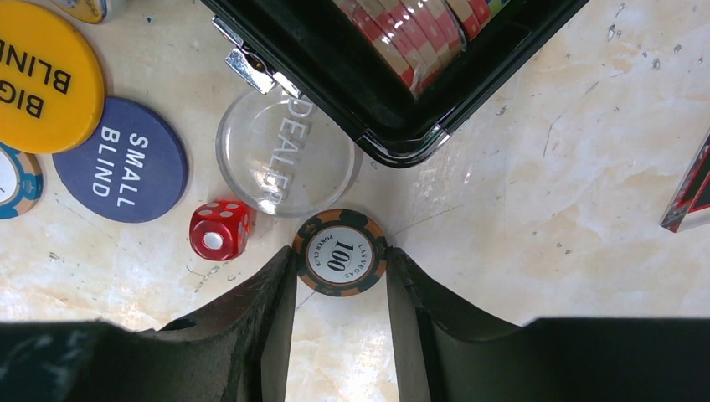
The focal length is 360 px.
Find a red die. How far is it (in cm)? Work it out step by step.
Location: (220, 218)
Endpoints: (219, 201), (219, 260)
Apparent span = 260 - 201 = 59 px
Physical span ≈ 2.3 cm
Distance from the camera = focal length * physical span / apparent span = 360 * 2.3 / 59 = 14.0 cm
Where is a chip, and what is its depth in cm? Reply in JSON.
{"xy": [338, 242], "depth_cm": 14.7}
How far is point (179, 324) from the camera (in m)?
0.073
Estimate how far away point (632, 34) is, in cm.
12.2
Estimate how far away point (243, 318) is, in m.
0.076
